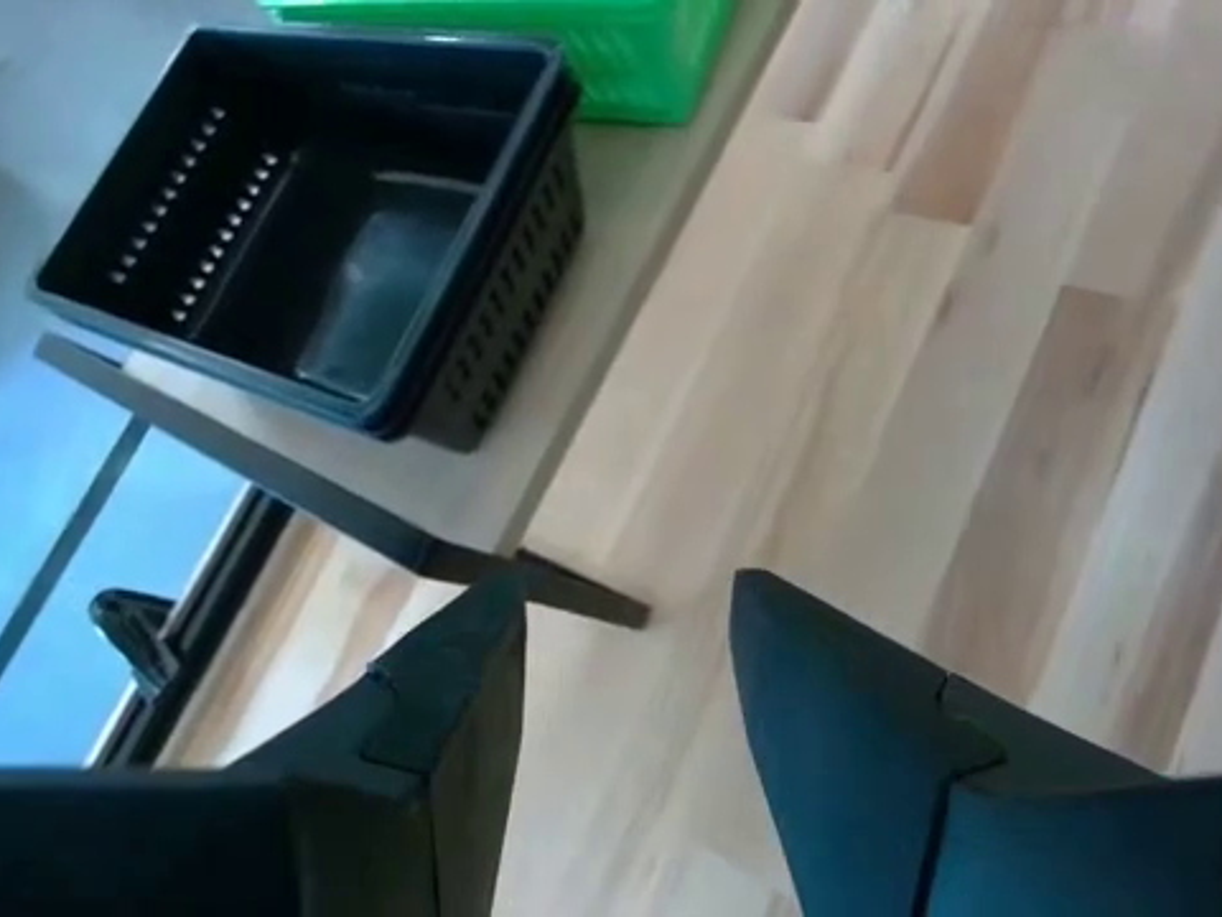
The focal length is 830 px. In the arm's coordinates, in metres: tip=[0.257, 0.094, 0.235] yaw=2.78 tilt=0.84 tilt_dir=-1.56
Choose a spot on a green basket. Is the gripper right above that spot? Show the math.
Green basket: pixel (640, 42)
Spot straight below the gripper: (835, 756)
Offset right in the picture ≈ -0.012 m
Offset up in the picture ≈ 0.178 m
Picture right, in the arm's axes = (cos(yaw), sin(yaw)) = (cos(2.78), sin(2.78)) = (-0.935, 0.354)
Picture up, in the arm's axes = (-sin(yaw), cos(yaw)) = (-0.354, -0.935)
Move = offset right * picture right + offset up * picture up = -0.012 * (-0.935, 0.354) + 0.178 * (-0.354, -0.935) = (-0.052, -0.171) m
Goal = tip + move = (0.257, 0.094) + (-0.052, -0.171) = (0.205, -0.077) m
Distance to move = sqrt((-0.052)^2 + (-0.171)^2) = 0.179 m
Lined up (within 0.02 m)? 0.179 >= 0.02, so no
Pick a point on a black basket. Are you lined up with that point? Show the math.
Black basket: pixel (322, 240)
Spot straight below the gripper: (835, 756)
Offset right in the picture ≈ -0.144 m
Offset up in the picture ≈ 0.171 m
Picture right, in the arm's axes = (cos(yaw), sin(yaw)) = (cos(2.78), sin(2.78)) = (-0.935, 0.354)
Picture up, in the arm's axes = (-sin(yaw), cos(yaw)) = (-0.354, -0.935)
Move = offset right * picture right + offset up * picture up = -0.144 * (-0.935, 0.354) + 0.171 * (-0.354, -0.935) = (0.074, -0.211) m
Goal = tip + move = (0.257, 0.094) + (0.074, -0.211) = (0.331, -0.117) m
Distance to move = sqrt(0.074^2 + (-0.211)^2) = 0.224 m
Lined up (within 0.02 m)? 0.224 >= 0.02, so no
